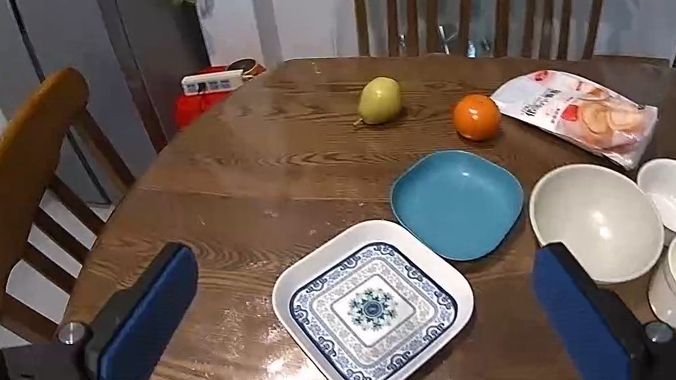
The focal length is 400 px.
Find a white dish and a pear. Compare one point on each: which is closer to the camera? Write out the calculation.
White dish: at (369, 305), depth ≈ 33.5 cm
Pear: at (380, 98), depth ≈ 52.1 cm
Depths: 33.5 < 52.1
Answer: white dish
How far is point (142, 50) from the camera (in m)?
1.111
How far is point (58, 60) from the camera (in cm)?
100.2
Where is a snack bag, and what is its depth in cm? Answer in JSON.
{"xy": [570, 107], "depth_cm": 48.4}
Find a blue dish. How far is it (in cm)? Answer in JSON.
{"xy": [457, 201], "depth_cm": 42.7}
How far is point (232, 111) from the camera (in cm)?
60.0
